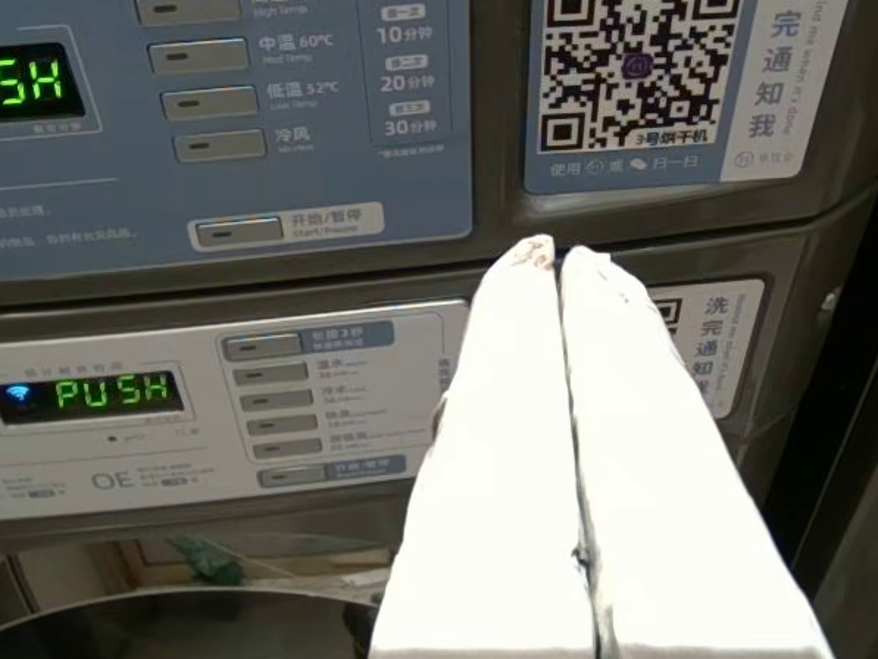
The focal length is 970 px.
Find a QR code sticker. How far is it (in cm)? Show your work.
Pixel: (640, 27)
Endpoints: (541, 62), (731, 62)
Apparent span = 731 - 541 = 190 px
Real span ~ 6.4 cm
Depth = focal length * real span / apparent span = 970 * 6.4 / 190 = 32.7 cm
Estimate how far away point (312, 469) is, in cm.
42.8
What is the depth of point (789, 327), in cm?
42.4
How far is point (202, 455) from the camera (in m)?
0.413
